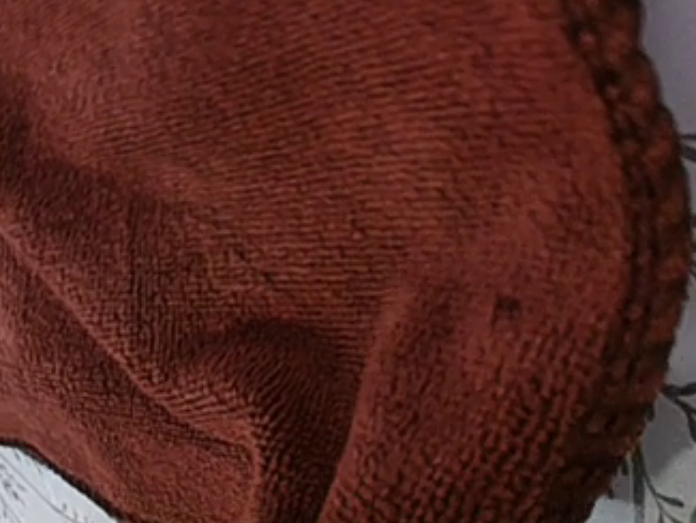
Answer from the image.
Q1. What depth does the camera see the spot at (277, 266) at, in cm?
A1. Roughly 10.8 centimetres

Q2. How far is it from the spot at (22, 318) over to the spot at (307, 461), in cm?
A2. Roughly 9.0 centimetres

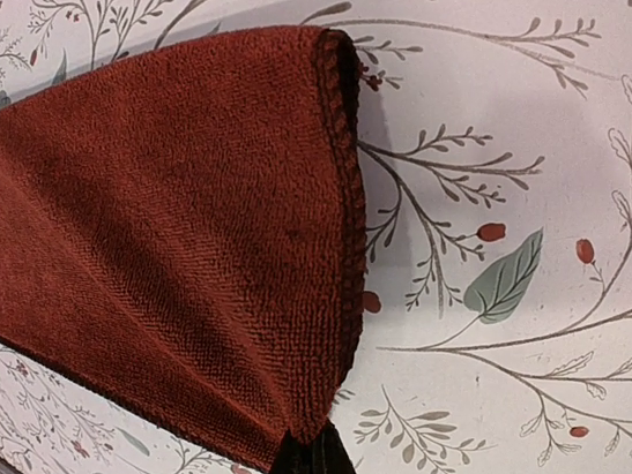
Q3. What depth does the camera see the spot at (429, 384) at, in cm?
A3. Roughly 12.5 centimetres

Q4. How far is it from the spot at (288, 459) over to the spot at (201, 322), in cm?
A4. Roughly 6.4 centimetres

